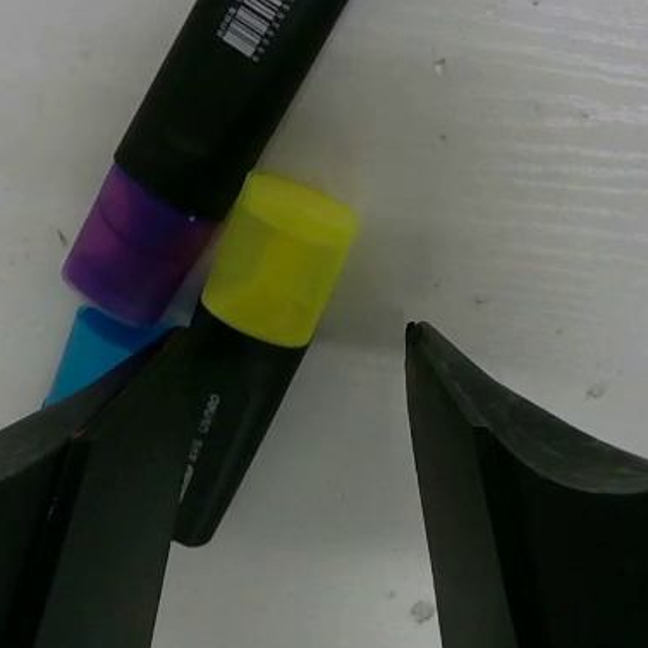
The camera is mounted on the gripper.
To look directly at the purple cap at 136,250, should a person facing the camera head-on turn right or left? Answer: Right.
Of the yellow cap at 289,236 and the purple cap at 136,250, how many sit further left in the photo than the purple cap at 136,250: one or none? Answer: None.
